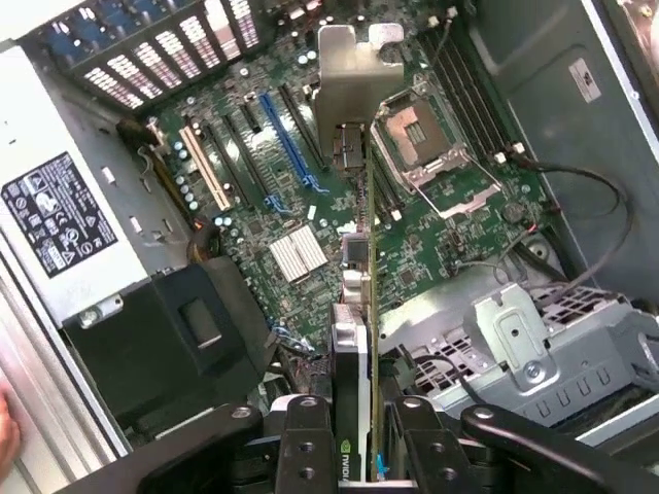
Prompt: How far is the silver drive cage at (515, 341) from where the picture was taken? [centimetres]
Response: Maybe 32.9 cm.

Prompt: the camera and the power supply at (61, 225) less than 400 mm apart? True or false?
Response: True.

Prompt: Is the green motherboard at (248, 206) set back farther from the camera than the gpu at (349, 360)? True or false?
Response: True.

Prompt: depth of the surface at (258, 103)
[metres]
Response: I'd say 0.395 m.

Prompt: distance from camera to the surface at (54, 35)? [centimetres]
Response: I'd say 26.6 cm.

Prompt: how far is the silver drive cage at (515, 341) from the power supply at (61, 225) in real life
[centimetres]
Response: Around 34.1 cm, point to point.

